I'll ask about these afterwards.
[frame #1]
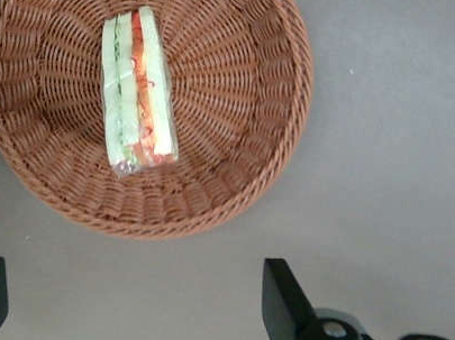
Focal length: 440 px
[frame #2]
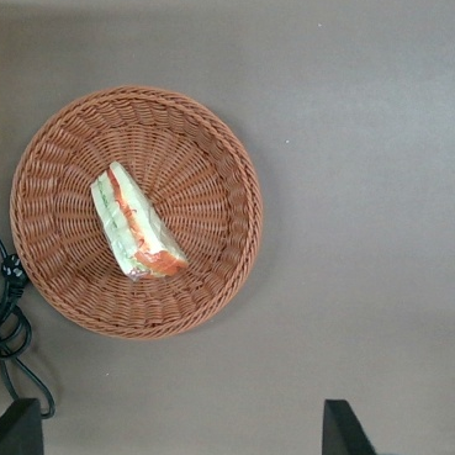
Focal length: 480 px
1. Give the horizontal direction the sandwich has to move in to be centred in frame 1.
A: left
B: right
B
